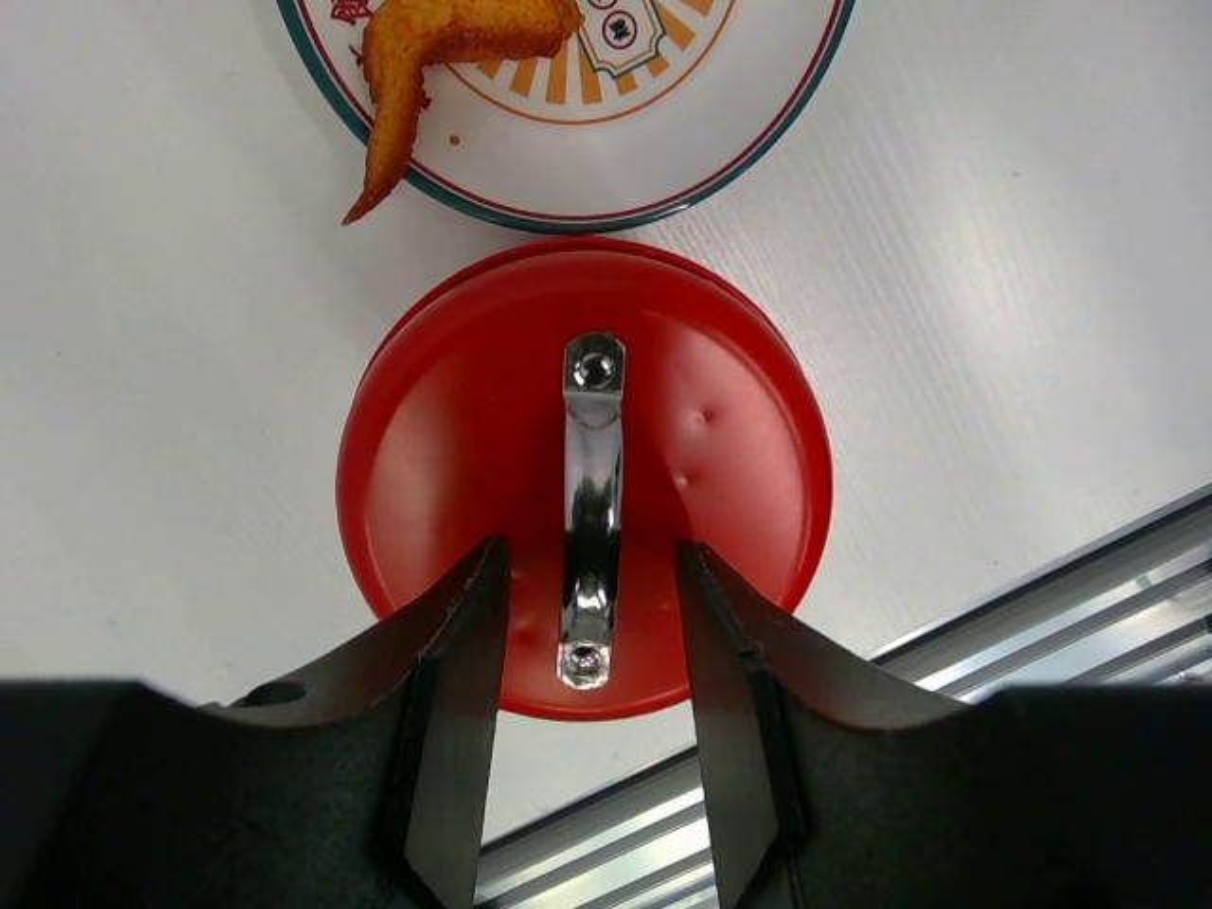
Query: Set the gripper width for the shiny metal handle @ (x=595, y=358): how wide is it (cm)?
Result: 1.1 cm
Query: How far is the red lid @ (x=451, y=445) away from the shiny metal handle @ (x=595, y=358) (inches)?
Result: 1.4 in
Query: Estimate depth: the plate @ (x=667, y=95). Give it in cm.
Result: 27.2 cm
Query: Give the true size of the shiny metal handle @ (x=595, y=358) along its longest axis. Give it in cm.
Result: 7.4 cm
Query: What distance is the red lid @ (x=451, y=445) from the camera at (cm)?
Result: 14.9 cm
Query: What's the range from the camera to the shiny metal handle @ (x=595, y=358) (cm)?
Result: 14.0 cm
